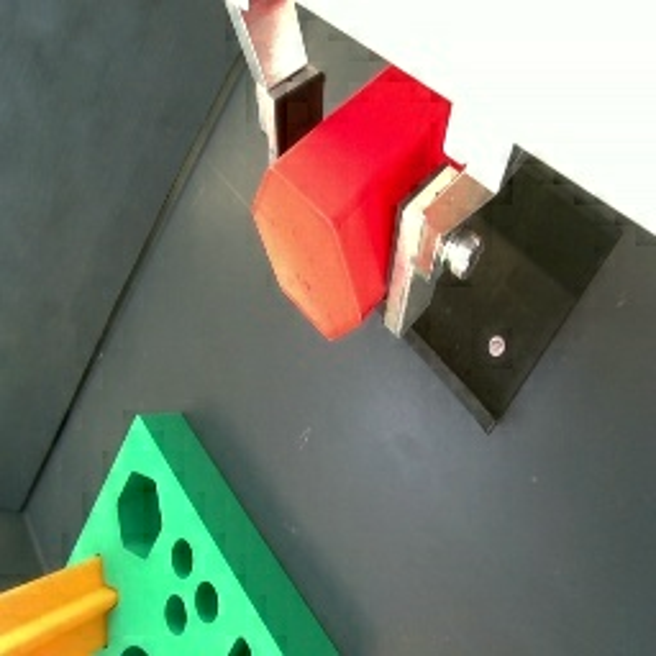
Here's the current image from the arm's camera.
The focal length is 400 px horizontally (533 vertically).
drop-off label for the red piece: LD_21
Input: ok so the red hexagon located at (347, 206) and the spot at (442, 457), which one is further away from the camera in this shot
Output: the spot at (442, 457)
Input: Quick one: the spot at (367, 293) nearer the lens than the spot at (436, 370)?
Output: yep
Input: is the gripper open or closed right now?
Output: it's closed around the red block.
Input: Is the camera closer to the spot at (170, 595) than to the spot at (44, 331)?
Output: yep
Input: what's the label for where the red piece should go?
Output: the red piece should go to LD_21.
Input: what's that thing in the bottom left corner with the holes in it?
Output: it's a green block with several round holes and one bigger angular hole.
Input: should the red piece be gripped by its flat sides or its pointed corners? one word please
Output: sides
